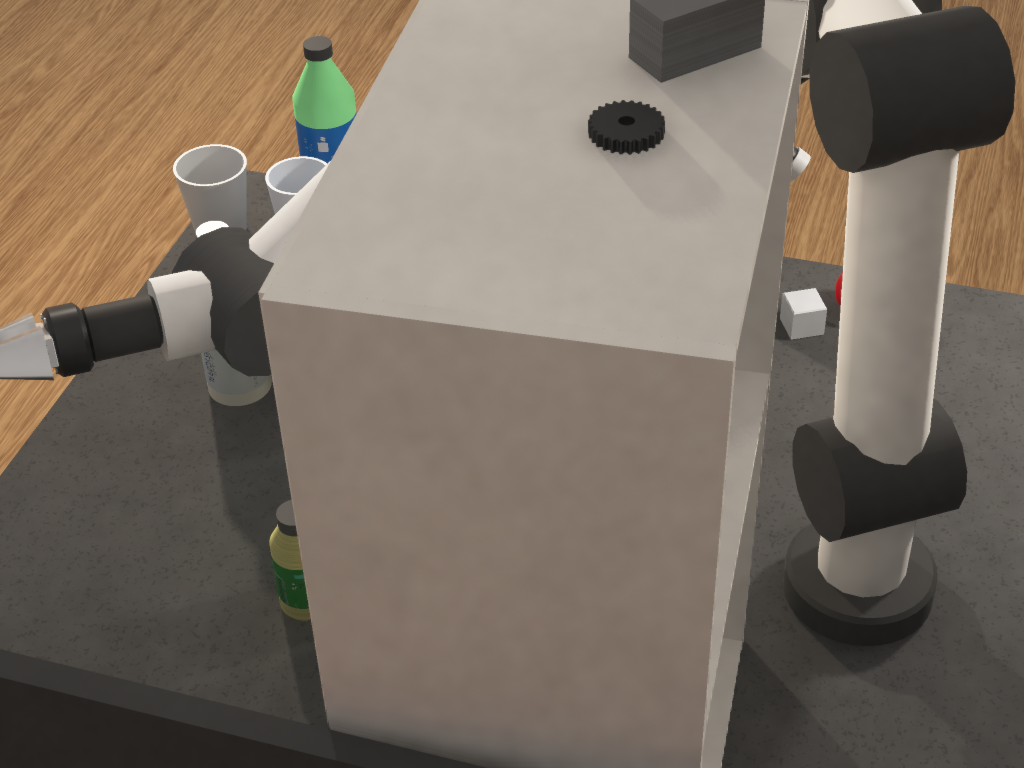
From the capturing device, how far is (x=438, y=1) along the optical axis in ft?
3.334

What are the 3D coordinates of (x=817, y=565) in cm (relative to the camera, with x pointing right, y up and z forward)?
(25.9, -15.4, 142.6)

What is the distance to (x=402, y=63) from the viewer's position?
0.963 meters

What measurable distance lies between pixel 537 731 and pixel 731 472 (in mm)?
244

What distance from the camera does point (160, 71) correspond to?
3.387 meters

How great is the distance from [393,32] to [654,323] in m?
2.802

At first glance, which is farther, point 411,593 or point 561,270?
point 411,593

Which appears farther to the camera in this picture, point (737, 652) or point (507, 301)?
point (737, 652)

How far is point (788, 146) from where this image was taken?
107.3 cm

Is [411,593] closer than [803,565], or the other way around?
[411,593]

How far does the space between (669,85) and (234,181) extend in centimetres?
93.1

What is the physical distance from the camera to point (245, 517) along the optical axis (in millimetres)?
1534

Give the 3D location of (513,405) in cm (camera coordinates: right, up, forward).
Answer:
(0.1, -1.0, 81.1)

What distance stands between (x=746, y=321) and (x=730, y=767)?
37.3 cm

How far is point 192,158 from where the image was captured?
1827 mm

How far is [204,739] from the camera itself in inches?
40.60

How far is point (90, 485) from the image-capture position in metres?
1.570
